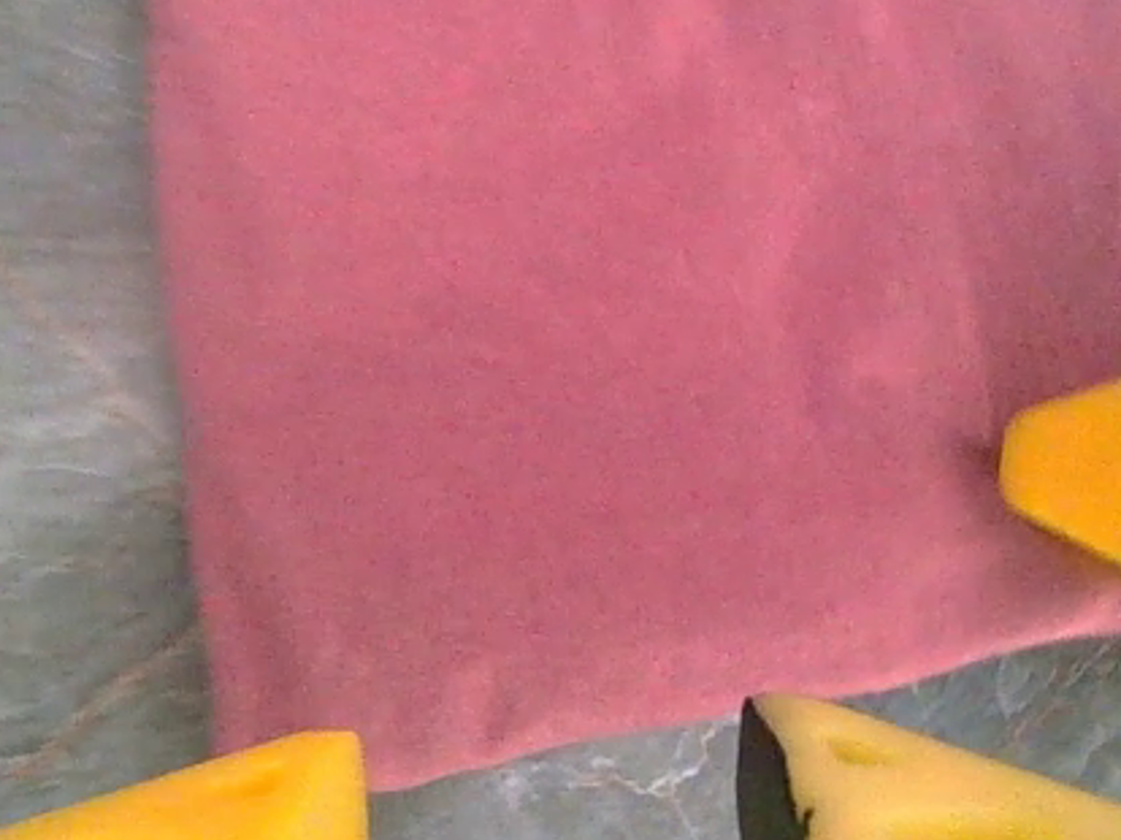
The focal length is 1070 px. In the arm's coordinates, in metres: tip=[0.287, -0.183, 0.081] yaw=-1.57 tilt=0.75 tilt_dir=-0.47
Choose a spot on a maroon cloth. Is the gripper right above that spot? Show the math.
Maroon cloth: pixel (691, 107)
Spot straight below the gripper: (379, 687)
Offset right in the image ≈ 0.054 m
Offset up in the image ≈ 0.097 m
Image right, in the arm's axes = (cos(yaw), sin(yaw)) = (cos(-1.57), sin(-1.57)) = (0.001, -1.000)
Image up, in the arm's axes = (-sin(yaw), cos(yaw)) = (1.000, 0.001)
Move = offset right × image right + offset up × image up = 0.054 × (0.001, -1.000) + 0.097 × (1.000, 0.001) = (0.097, -0.054) m
New position = tip + move = (0.287, -0.183) + (0.097, -0.054) = (0.384, -0.237) m
Distance to move = √(0.097² + (-0.054)²) = 0.111 m
Lined up (within 0.02 m)? 0.111 ≥ 0.02, so no
